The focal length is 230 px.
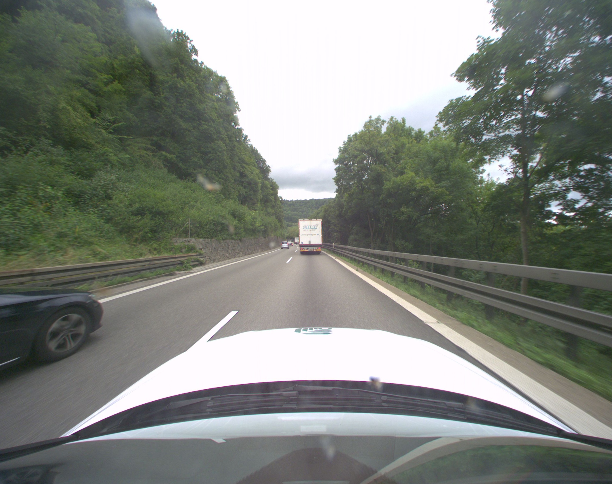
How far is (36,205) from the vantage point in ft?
31.3

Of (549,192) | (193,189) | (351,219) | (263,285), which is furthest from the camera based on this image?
(351,219)

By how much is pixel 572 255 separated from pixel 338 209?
36304 mm

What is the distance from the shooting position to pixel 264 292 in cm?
680

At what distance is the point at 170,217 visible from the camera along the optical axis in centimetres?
1388

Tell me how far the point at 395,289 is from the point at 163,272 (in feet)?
32.6

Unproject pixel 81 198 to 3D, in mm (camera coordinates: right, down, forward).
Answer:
(-11828, -2159, 11857)

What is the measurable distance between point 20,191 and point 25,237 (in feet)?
10.3

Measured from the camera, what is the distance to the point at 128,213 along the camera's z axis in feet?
40.4

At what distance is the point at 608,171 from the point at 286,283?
14.4 meters

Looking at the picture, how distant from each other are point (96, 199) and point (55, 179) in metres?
1.63

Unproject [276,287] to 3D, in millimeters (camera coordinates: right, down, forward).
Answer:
(-1126, 1536, 7648)

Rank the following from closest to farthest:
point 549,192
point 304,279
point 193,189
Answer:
point 304,279 → point 549,192 → point 193,189

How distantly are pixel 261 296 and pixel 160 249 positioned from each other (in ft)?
32.2

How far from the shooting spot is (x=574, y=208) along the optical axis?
33.2ft

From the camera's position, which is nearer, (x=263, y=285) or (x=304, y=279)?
(x=263, y=285)

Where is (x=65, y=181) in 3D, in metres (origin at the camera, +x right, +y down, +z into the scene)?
(-12.05, -2.87, 11.26)

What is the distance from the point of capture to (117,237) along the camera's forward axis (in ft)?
36.6

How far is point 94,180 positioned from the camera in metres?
13.7

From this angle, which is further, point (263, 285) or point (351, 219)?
point (351, 219)

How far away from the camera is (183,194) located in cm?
1652

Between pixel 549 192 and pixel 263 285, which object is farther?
pixel 549 192

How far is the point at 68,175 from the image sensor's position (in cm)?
1067
